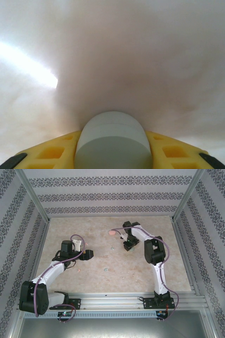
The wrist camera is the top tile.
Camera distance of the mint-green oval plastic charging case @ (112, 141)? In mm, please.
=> Around 62 mm
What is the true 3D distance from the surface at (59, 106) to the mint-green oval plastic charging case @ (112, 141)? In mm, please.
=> Around 39 mm
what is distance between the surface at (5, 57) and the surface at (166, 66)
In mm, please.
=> Around 78 mm
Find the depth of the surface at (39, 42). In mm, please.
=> Around 62 mm
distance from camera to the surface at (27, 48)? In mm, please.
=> Around 64 mm
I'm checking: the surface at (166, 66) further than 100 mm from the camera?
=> No
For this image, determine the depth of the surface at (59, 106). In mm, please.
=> Around 81 mm
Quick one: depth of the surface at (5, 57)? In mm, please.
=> Around 66 mm
